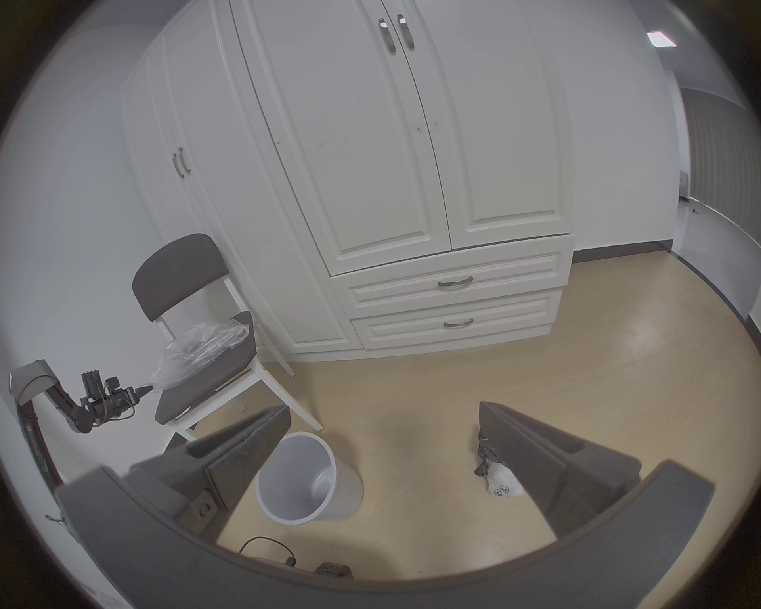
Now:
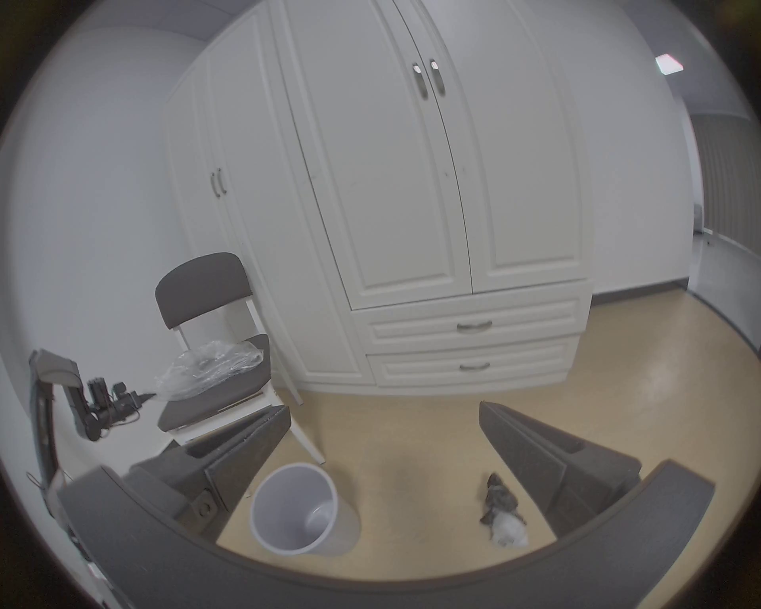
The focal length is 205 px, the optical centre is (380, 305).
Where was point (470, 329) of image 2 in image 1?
[452, 286]
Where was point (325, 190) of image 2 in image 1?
[291, 155]
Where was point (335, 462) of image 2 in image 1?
[331, 428]
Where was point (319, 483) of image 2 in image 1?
[318, 451]
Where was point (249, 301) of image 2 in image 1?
[226, 280]
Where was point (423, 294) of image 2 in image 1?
[402, 253]
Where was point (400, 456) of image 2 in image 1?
[393, 415]
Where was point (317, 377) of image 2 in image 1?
[305, 347]
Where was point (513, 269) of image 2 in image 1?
[492, 224]
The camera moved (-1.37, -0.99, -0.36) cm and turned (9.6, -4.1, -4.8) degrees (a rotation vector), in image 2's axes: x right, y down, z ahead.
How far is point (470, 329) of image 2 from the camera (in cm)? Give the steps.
Match in image 1: (452, 286)
Lens distortion: small
With the camera's turn undone = (452, 286) rotated by (-9.6, 4.1, 4.8) degrees = (469, 327)
Parallax in y = 327 - 329 = -2 px, too small to triangulate
Depth by eye: about 61.1 cm
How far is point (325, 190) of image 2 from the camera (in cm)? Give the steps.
Match in image 1: (291, 155)
Lens distortion: too large to triangulate
Depth by eye: about 54.1 cm
